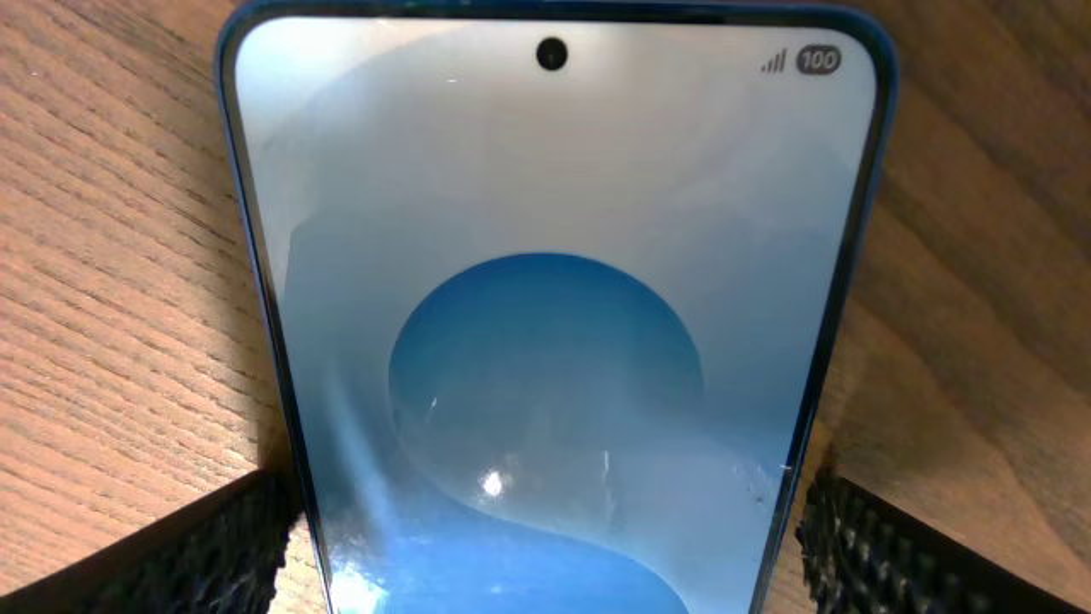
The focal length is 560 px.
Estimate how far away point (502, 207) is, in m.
0.067
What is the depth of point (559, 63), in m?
0.061
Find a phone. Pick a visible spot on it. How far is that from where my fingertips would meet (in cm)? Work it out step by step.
Where the fingertips would meet: at (543, 503), depth: about 9.5 cm
Phone: at (558, 179), depth: about 6.6 cm
Forward = object depth - fingertip depth = 6.6 - 9.5 = -2.9 cm
Right of the fingertips: about 0.2 cm
Down from the fingertips: about -4.9 cm
Straight-line distance = sqrt(forward^2 + right^2 + down^2) = sqrt((-2.9)^2 + 0.2^2 + (-4.9)^2) = 5.7 cm
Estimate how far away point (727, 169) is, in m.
0.065
